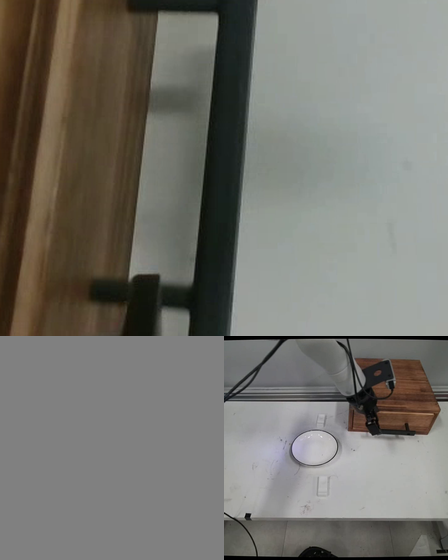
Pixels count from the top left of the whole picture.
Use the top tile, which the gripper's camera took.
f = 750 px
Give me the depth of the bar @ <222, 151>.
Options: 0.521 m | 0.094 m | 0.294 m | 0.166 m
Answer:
0.294 m
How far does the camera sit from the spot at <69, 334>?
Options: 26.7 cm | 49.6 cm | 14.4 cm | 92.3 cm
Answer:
26.7 cm
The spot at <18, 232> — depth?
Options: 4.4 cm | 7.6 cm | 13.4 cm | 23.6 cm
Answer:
23.6 cm
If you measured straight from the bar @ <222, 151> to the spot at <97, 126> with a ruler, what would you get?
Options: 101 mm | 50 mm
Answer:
50 mm
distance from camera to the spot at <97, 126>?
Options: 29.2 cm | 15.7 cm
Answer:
29.2 cm
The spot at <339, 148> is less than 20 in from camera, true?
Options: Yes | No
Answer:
Yes
